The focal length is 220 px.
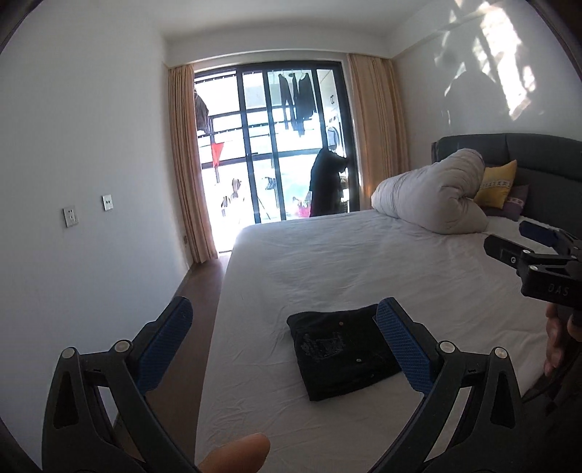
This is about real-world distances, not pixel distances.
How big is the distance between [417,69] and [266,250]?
125.00 inches

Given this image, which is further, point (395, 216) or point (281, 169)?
point (281, 169)

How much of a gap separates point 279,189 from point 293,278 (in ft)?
8.550

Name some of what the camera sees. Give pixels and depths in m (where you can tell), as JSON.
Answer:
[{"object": "rolled grey duvet", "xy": [432, 192], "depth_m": 1.047}, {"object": "sliding balcony door", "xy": [277, 146], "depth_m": 3.094}, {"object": "white-sheeted bed", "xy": [364, 262], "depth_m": 0.939}, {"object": "black pants", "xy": [342, 349], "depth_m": 0.450}, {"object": "yellow cushion", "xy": [497, 183]}]

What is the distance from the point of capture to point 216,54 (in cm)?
200.5

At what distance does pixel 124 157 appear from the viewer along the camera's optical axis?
1243 mm

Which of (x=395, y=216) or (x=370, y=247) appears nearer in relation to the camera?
(x=370, y=247)

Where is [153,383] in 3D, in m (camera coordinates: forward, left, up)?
(0.064, 0.052, -0.057)

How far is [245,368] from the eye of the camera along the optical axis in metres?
0.461

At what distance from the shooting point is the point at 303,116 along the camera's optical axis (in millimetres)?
3004

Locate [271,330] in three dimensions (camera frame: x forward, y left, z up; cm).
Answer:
(59.5, 4.0, -26.0)

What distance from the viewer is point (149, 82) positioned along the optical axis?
151.5cm

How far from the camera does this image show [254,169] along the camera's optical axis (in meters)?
3.170

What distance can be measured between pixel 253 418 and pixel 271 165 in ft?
10.496

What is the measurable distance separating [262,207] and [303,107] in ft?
5.437

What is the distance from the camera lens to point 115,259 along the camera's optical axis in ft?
3.472

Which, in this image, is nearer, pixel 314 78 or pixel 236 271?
pixel 236 271

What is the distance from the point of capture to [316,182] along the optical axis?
8.758ft
